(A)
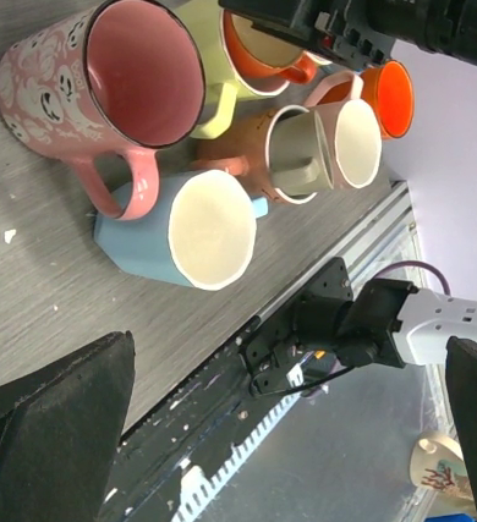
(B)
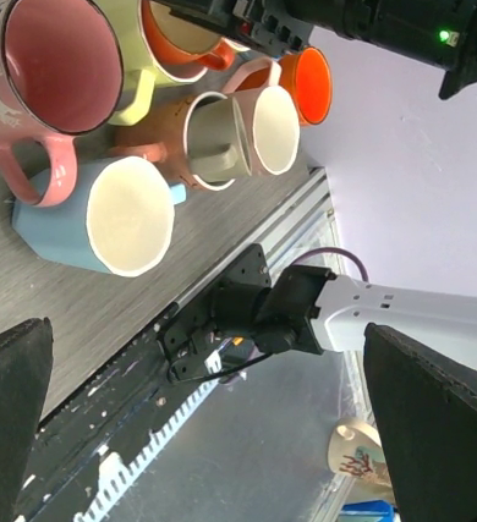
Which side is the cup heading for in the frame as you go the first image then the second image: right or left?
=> left
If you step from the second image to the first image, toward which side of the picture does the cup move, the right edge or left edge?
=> right edge
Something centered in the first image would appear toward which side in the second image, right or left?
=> left
